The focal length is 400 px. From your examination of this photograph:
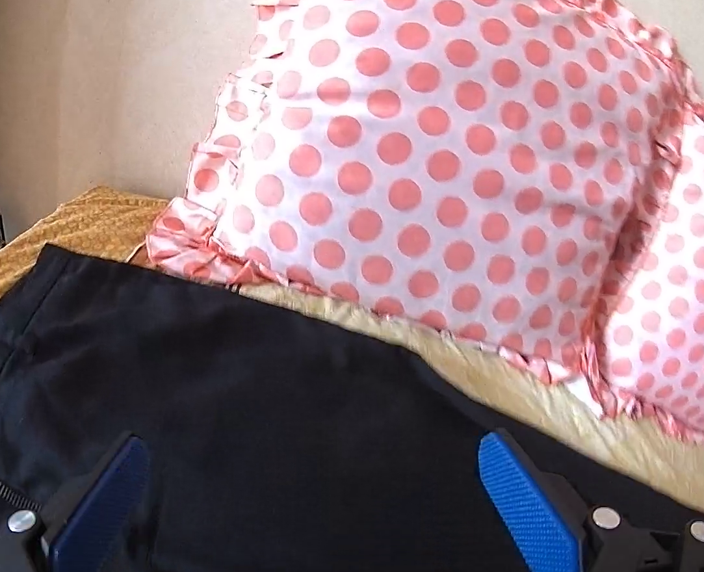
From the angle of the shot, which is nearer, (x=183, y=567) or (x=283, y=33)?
(x=183, y=567)

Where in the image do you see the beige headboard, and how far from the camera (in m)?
(69,62), 0.369 m

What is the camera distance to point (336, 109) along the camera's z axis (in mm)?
313

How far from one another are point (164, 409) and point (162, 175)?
0.357 meters

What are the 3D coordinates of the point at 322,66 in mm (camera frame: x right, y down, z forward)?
(-21, -190, 307)

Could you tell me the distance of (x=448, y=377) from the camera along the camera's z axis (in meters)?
0.341

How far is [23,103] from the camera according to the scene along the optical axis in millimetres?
388

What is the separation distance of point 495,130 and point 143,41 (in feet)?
1.328

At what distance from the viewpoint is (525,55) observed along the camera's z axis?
295 millimetres

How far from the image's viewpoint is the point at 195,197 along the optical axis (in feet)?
1.312

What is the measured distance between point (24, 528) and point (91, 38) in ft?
1.801

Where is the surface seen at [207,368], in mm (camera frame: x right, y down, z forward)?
(-94, 53, 246)

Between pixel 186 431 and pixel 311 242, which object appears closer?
pixel 186 431

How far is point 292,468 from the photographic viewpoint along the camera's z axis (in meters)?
0.203

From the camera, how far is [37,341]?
0.206 m

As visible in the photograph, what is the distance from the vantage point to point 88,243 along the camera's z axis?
1.066 feet

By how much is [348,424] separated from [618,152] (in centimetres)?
37.4

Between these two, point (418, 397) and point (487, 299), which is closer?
point (418, 397)

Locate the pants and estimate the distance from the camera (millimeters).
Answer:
[285,406], 242 millimeters
